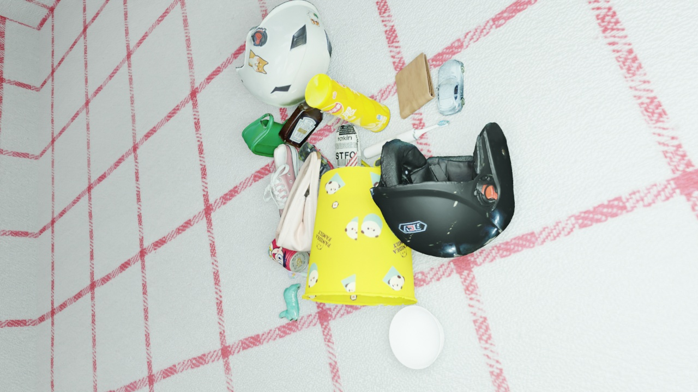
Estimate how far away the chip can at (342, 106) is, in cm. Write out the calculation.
Edges: (307, 85), (387, 125)
True size parallel to the image plane ≈ 19.6 cm
Apparent size = √((387 − 307)² + (125 − 85)²) = 89 px
Focal length ≈ 500 px
Distance from the camera = focal length × true size ÷ apparent size = 500 × 19.6 ÷ 89 = 110.1 cm
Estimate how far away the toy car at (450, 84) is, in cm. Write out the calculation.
Edges: (450, 59), (450, 114)
True size parallel to the image plane ≈ 11.6 cm
Apparent size = 114 − 59 = 55 px
Distance from the camera = focal length × true size ÷ apparent size = 500 × 11.6 ÷ 55 = 105.5 cm
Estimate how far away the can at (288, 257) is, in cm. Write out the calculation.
Edges: (268, 249), (308, 265)
True size parallel to the image plane ≈ 10.8 cm
Apparent size = √((308 − 268)² + (265 − 249)²) = 43 px
Distance from the camera = focal length × true size ÷ apparent size = 500 × 10.8 ÷ 43 = 125.6 cm
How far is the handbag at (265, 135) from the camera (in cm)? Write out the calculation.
Edges: (280, 123), (253, 153)
True size parallel to the image plane ≈ 10.8 cm
Apparent size = √((280 − 253)² + (153 − 123)²) = 40 px
Distance from the camera = focal length × true size ÷ apparent size = 500 × 10.8 ÷ 40 = 135.0 cm
